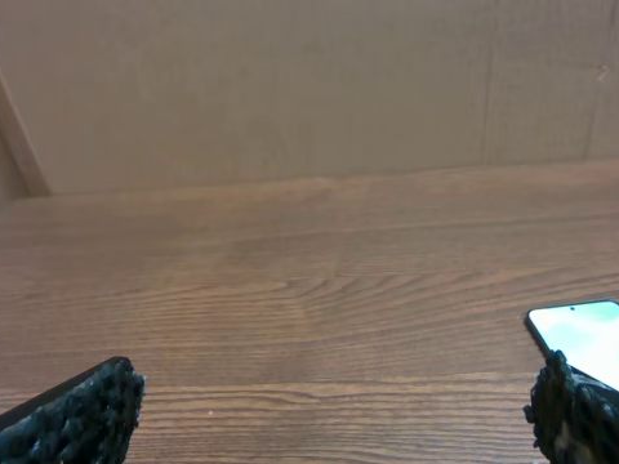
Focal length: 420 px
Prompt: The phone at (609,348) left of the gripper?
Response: no

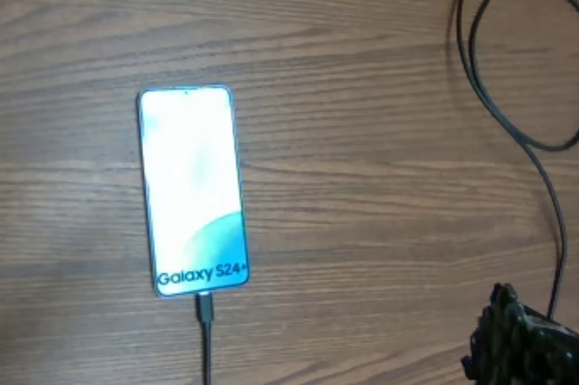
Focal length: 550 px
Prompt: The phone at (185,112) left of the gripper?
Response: yes

